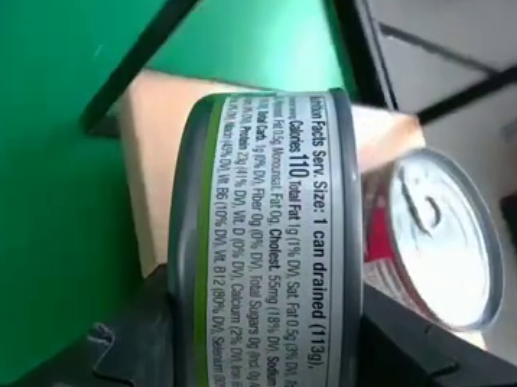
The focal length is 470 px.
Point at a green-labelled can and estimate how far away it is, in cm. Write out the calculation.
Location: (266, 264)
Endpoints: (168, 267), (358, 267)
Size in pixels = 358 - 168 = 190 px
True size ≈ 3.4 cm
Depth = focal length * true size / size in pixels = 470 * 3.4 / 190 = 8.4 cm
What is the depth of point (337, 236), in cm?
8.1
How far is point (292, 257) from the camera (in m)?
0.081
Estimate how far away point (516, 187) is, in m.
2.354
